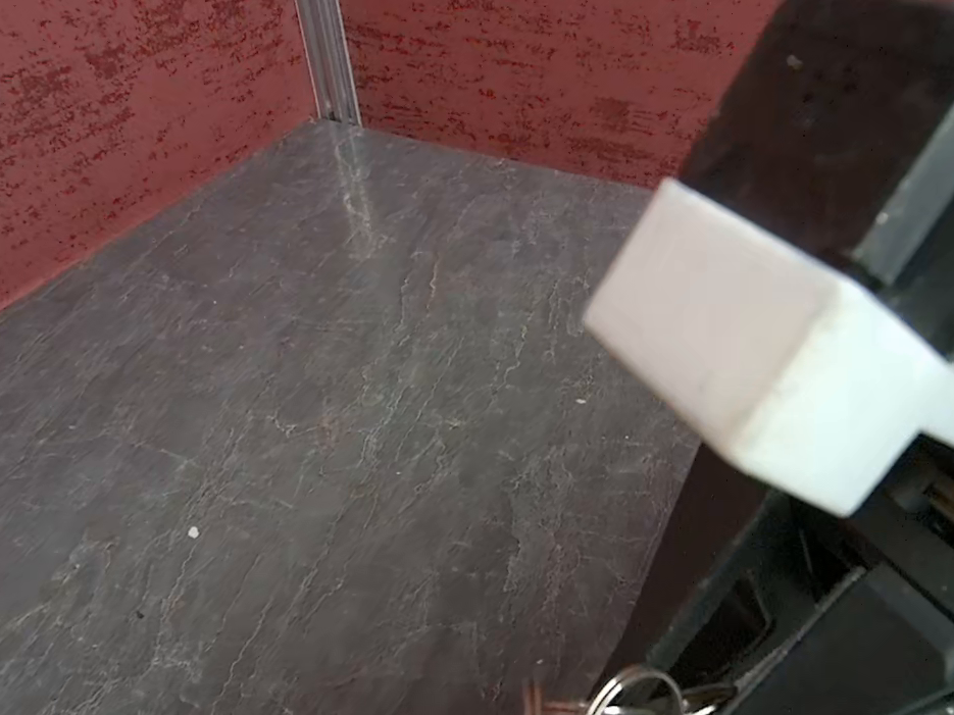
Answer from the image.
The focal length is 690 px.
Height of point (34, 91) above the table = 11 cm
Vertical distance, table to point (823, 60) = 28 cm
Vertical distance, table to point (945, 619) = 20 cm
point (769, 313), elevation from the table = 26 cm
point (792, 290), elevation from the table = 26 cm
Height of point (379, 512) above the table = 0 cm
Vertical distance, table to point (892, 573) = 20 cm
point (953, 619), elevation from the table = 20 cm
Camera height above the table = 30 cm
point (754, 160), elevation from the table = 27 cm
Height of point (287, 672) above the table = 0 cm
